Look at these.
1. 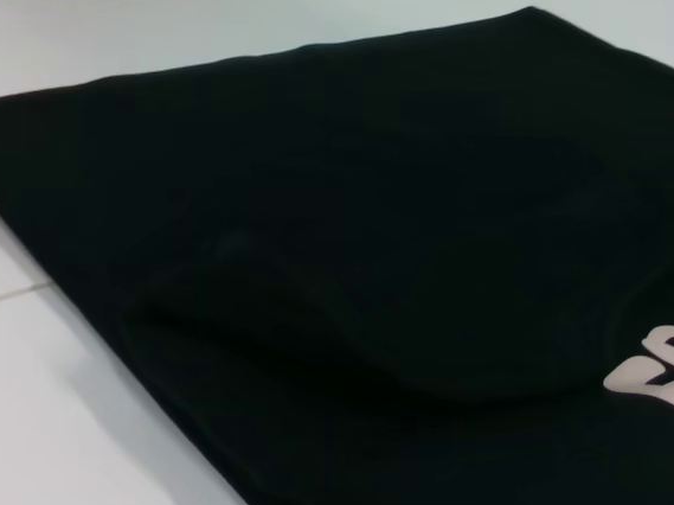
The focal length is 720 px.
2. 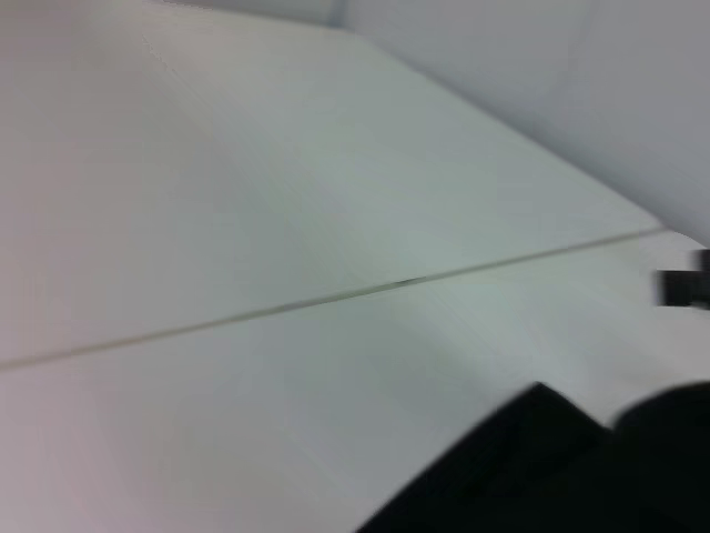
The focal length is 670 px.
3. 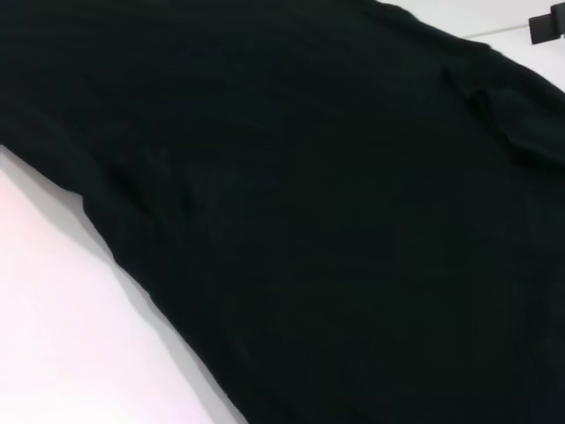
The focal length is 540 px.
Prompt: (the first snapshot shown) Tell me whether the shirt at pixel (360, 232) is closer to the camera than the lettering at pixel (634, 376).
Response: no

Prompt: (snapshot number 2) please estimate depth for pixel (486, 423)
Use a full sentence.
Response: In camera coordinates, pixel (486, 423) has a depth of 14.2 in.

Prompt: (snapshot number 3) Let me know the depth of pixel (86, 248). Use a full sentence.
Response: From the lens, pixel (86, 248) is about 10.8 in away.

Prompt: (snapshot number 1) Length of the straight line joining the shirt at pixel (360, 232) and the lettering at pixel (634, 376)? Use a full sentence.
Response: The direct distance between the shirt at pixel (360, 232) and the lettering at pixel (634, 376) works out to 5.5 in.

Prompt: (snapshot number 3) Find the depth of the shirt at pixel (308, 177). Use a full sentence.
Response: The shirt at pixel (308, 177) has a depth from the camera of 13.8 in.

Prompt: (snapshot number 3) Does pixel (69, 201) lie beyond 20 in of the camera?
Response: no

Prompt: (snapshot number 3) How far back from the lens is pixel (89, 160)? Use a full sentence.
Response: Pixel (89, 160) sits 13.0 in from the camera.

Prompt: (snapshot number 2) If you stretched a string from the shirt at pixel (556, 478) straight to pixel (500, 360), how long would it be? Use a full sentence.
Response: The shirt at pixel (556, 478) and pixel (500, 360) sit about 3.8 in from each other.

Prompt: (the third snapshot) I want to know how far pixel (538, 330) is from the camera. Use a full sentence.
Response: From where the picture was taken, pixel (538, 330) is about 10.9 in away.

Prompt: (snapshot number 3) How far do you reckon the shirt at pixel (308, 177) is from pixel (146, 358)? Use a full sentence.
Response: As the crow flies, the shirt at pixel (308, 177) to pixel (146, 358) is 6.5 in.

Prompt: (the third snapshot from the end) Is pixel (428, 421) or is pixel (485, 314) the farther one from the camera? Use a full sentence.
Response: Of pixel (428, 421) and pixel (485, 314), the more distant from the viewpoint is pixel (485, 314).

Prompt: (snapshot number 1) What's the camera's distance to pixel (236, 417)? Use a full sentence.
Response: From the lens, pixel (236, 417) is about 10.1 in away.

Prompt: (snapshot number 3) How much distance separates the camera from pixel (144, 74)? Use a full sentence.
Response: The camera sees pixel (144, 74) at a depth of 16.7 in.

